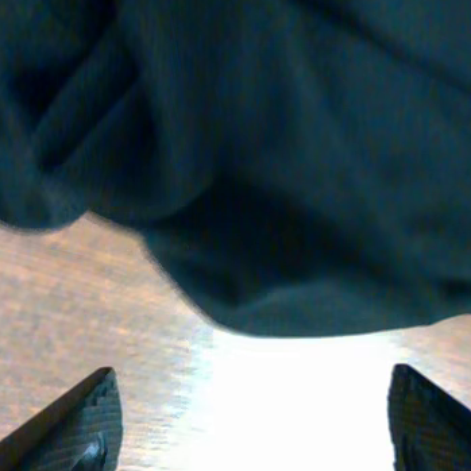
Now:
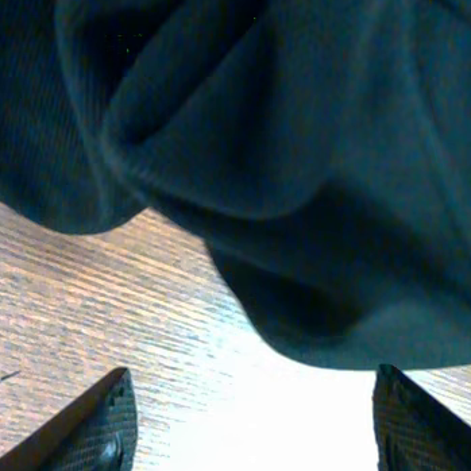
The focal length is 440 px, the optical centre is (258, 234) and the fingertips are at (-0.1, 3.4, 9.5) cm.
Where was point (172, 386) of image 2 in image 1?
[134, 360]
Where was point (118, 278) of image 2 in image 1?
[78, 270]
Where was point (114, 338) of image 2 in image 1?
[79, 321]
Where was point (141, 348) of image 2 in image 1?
[103, 329]
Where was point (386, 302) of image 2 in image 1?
[301, 280]
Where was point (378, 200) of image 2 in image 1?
[290, 197]
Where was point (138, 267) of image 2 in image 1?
[95, 260]
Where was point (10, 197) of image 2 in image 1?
out of view
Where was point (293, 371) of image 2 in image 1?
[241, 342]
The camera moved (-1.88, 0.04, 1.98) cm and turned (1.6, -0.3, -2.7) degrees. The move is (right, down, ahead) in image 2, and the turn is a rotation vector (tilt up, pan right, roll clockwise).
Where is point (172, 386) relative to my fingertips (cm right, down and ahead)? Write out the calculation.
Same point in image 1: (134, 360)
Lens distortion: small
Corrected for the turn = (134, 360) rotated by (-1.6, 0.3, 2.7) degrees = (129, 367)
Parallax in x = 129 − 172 = -43 px
Pixels from centre = 129 − 258 = -129 px
Depth = (focal length × move right − pixels from centre × move ahead) ÷ parallax = (440 × (-1.88) − (-129) × 1.98) ÷ (-43) = (-827.2 − (-255.42)) ÷ (-43) = -571.78 ÷ (-43) = 13.3 cm
Right of the camera = (x − centre x) × depth ÷ focal length = (172 − 258) × 13.3 ÷ 440 = -2.6 cm
Down from the camera = (y − centre y) × depth ÷ focal length = (386 − 234) × 13.3 ÷ 440 = 4.6 cm
Offset = (right, down, depth) − fingertips = (-2.6, 4.6, 13.3) − (-0.1, 3.4, 9.5) = (-2.5, 1.2, 3.8) cm
Between the fingers? no
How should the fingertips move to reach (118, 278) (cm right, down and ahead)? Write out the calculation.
Same point in image 1: (78, 270)
Lens distortion: small
Corrected for the turn = (78, 270) rotated by (-1.6, 0.3, 2.7) degrees = (78, 274)
Parallax in x = 78 − 118 = -40 px
Pixels from centre = 78 − 258 = -180 px
Depth = (focal length × move right − pixels from centre × move ahead) ÷ parallax = (440 × (-1.88) − (-180) × 1.98) ÷ (-40) = (-827.2 − (-356.4)) ÷ (-40) = -470.8 ÷ (-40) = 11.8 cm
Right of the camera = (x − centre x) × depth ÷ focal length = (118 − 258) × 11.8 ÷ 440 = -3.8 cm
Down from the camera = (y − centre y) × depth ÷ focal length = (278 − 234) × 11.8 ÷ 440 = 1.2 cm
Offset = (right, down, depth) − fingertips = (-3.8, 1.2, 11.8) − (-0.1, 3.4, 9.5) = (-3.7, -2.2, 2.3) cm
Between the fingers? no
